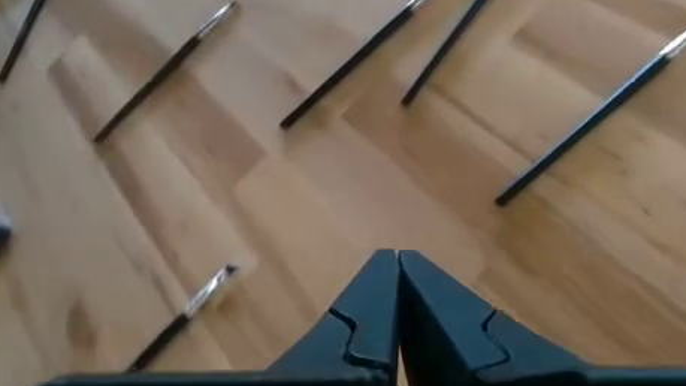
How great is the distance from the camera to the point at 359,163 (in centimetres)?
26.4

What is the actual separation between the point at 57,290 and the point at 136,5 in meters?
0.229

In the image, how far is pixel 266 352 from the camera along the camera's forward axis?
244 millimetres

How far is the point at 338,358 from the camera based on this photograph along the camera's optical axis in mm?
60

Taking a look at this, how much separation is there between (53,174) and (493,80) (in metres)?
0.309

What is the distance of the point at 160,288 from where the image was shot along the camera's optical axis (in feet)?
0.923

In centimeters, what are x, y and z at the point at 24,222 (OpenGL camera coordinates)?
(-22.4, -2.0, -34.4)

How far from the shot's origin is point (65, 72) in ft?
1.285

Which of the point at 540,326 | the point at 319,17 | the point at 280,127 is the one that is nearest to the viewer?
the point at 540,326

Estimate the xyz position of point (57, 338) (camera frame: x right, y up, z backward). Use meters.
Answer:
(-0.172, -0.088, -0.295)

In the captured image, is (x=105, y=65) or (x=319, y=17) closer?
(x=319, y=17)

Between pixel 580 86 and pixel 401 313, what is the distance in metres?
0.198

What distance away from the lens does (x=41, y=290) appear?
1.031 feet

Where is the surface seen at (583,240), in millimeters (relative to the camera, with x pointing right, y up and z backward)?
(106, -21, -210)

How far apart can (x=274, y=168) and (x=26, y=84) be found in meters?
0.266

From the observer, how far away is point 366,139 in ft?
0.878

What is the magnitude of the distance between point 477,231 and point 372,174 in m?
0.063

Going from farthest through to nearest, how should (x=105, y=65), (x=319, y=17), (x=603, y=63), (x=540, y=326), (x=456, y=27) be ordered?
(x=105, y=65) > (x=319, y=17) > (x=456, y=27) > (x=603, y=63) > (x=540, y=326)

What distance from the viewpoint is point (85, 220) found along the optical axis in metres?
0.323

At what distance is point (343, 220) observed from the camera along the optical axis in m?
0.255

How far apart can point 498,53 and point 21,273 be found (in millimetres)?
332

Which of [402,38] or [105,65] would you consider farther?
[105,65]

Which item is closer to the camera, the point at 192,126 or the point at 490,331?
the point at 490,331
